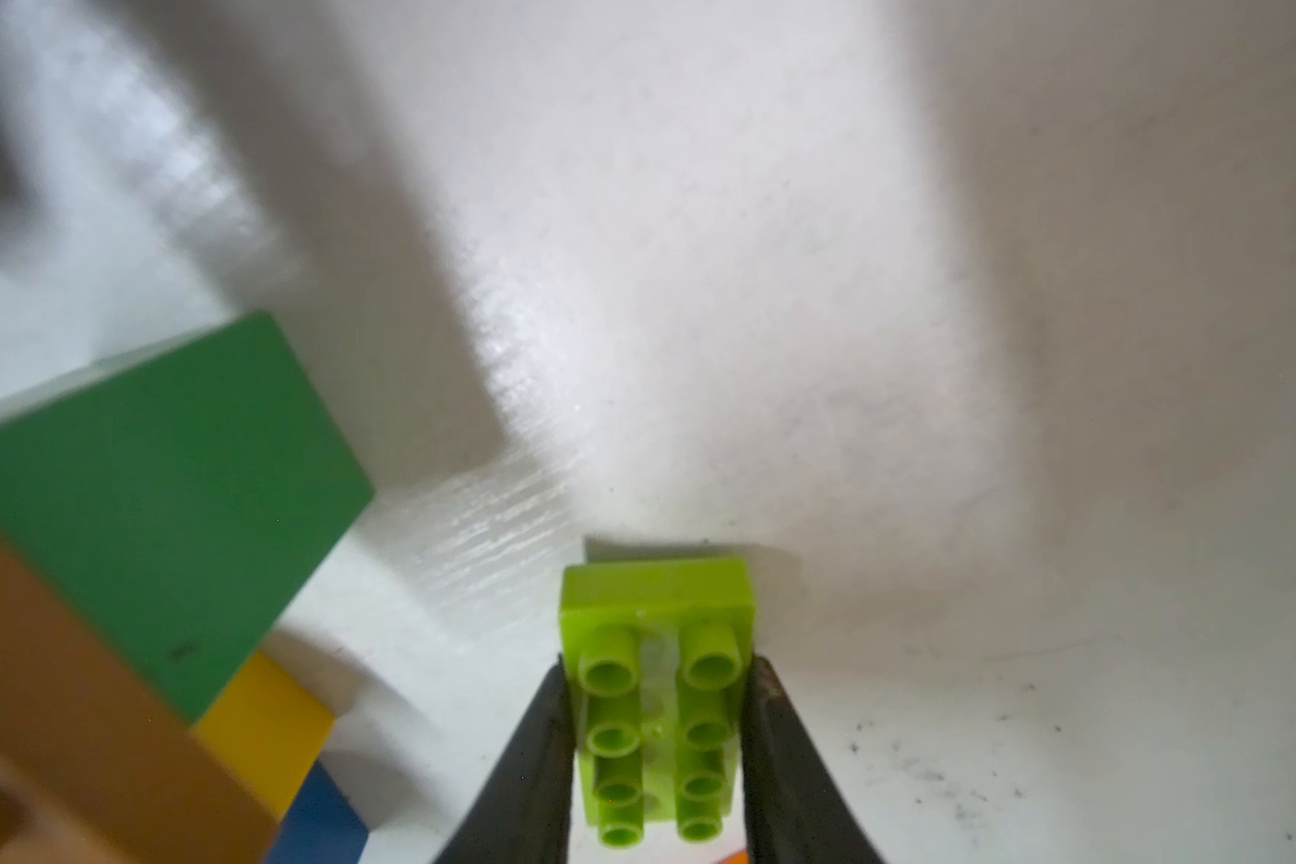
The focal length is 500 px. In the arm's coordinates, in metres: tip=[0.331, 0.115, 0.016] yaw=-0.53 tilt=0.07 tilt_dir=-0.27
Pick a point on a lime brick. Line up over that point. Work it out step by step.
Lime brick: pixel (657, 597)
Where the gripper would land: (648, 696)
Error right in the picture ≈ 0.002 m
Error up in the picture ≈ 0.023 m
Picture right, in the arm's axes = (cos(yaw), sin(yaw)) = (cos(-0.53), sin(-0.53)) = (0.863, -0.506)
Picture up, in the arm's axes = (-sin(yaw), cos(yaw)) = (0.506, 0.863)
Move = error right * picture right + error up * picture up = 0.002 * (0.863, -0.506) + 0.023 * (0.506, 0.863) = (0.013, 0.019) m
Goal = tip + move = (0.331, 0.115) + (0.013, 0.019) = (0.344, 0.134) m
Distance to move = sqrt(0.013^2 + 0.019^2) = 0.023 m
Lined up already (within 0.02 m)? 0.023 >= 0.02, so no
